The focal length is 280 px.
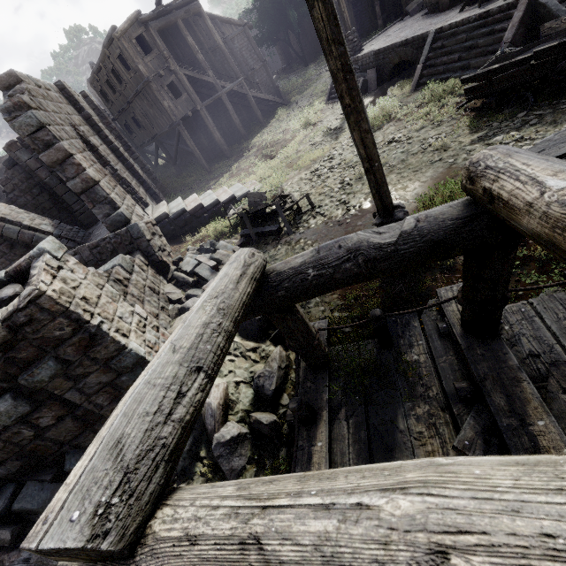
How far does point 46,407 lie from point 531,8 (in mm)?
16496

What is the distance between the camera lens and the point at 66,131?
32.5 ft

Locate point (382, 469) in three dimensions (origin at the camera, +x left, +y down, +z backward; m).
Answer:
(-0.32, 0.59, -0.90)

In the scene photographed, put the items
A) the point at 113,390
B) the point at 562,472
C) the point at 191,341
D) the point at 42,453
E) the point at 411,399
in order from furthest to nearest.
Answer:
the point at 42,453, the point at 113,390, the point at 411,399, the point at 191,341, the point at 562,472

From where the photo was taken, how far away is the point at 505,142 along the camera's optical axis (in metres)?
6.93

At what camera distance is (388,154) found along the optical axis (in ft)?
31.5

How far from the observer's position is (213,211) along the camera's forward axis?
13.2m

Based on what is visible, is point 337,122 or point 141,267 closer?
point 141,267

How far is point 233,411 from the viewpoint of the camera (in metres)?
4.97

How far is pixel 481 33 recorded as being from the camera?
33.3 feet

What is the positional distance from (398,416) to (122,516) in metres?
3.53

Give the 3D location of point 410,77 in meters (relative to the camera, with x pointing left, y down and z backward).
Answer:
(-6.43, -10.35, -14.25)

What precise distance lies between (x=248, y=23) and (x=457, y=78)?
74.1 ft

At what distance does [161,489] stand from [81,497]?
310 millimetres

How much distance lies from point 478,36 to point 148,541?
15586 millimetres

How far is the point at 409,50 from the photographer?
13.4 m

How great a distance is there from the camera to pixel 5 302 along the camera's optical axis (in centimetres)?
418

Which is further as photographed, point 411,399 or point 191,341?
point 411,399

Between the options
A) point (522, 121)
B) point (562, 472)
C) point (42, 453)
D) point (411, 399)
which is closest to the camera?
point (562, 472)

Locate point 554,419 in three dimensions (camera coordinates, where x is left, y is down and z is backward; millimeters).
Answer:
(-2727, 1370, -2838)

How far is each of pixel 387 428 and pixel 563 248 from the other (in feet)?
10.3

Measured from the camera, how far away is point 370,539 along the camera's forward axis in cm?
73

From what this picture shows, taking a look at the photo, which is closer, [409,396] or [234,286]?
[234,286]
